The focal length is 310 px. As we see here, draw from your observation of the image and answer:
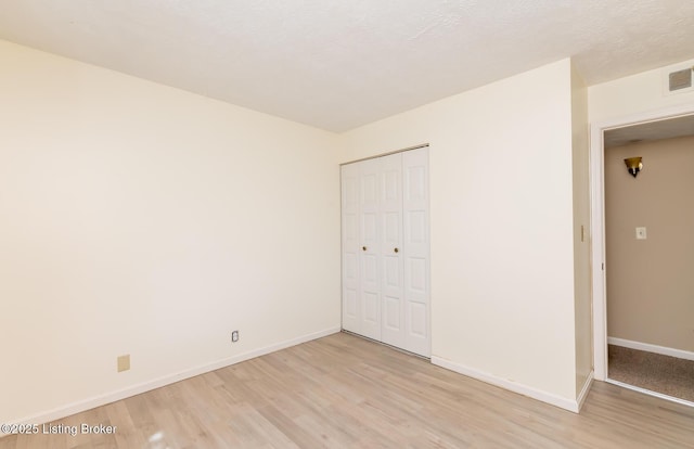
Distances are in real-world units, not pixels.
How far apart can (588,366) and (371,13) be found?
3.19m

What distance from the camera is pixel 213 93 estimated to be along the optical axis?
2877 mm

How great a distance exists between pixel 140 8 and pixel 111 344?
2.32 m

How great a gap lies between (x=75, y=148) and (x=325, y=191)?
7.95 feet

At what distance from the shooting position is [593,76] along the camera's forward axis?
254 cm

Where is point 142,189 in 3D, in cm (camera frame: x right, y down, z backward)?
(-169, -29, -259)

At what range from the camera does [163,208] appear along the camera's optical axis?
2.69 m

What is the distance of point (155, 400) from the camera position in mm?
2422

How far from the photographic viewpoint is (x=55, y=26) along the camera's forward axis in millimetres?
1902

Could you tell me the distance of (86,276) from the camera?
7.64ft

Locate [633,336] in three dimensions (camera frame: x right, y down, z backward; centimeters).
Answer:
(313, 122, -341)

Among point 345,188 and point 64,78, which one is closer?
point 64,78

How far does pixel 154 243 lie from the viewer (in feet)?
8.66

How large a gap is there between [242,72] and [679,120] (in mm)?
3520

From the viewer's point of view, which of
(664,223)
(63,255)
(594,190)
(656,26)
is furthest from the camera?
(664,223)

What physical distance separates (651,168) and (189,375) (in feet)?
16.5

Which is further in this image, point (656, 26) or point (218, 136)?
point (218, 136)

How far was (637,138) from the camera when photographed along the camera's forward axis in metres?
3.10

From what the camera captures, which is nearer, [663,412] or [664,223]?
[663,412]

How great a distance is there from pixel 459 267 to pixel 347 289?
5.29ft

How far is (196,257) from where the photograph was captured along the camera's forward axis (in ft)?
9.43

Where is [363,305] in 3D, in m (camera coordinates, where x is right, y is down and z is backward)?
(0.21, 0.99, -3.83)

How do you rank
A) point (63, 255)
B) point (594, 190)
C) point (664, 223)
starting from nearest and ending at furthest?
point (63, 255)
point (594, 190)
point (664, 223)
